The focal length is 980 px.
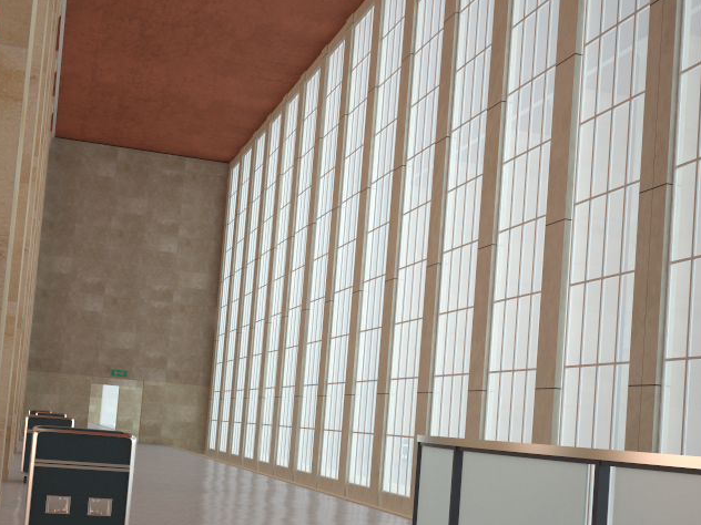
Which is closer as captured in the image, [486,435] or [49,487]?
[49,487]

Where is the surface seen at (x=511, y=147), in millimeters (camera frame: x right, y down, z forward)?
(3799, -2678, 23784)

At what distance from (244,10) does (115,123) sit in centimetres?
1786

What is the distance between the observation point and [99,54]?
4384 cm

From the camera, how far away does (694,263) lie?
16.6m

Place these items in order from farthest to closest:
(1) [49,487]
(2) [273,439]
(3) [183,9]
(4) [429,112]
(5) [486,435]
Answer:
(2) [273,439]
(3) [183,9]
(4) [429,112]
(5) [486,435]
(1) [49,487]

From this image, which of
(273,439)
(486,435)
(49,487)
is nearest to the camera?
(49,487)

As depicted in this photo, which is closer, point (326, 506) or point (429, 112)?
point (326, 506)

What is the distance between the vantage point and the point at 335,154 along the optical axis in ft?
126

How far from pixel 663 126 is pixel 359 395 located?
16557 mm

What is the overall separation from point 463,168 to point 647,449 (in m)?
11.3

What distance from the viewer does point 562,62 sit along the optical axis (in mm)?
21669

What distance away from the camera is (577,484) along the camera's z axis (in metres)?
7.54

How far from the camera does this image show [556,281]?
2058cm

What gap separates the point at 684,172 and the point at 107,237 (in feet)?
147

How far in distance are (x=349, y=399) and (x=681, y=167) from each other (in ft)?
56.6

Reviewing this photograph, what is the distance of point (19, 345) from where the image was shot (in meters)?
22.7

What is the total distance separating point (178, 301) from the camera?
58.2m

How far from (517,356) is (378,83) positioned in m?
14.9

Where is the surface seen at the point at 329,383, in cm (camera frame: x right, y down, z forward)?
(-74, 439, 3525)

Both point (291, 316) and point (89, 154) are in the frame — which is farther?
point (89, 154)

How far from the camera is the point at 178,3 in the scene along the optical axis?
38.1 meters

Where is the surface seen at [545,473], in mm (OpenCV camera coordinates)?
(1585, 1719, 7936)
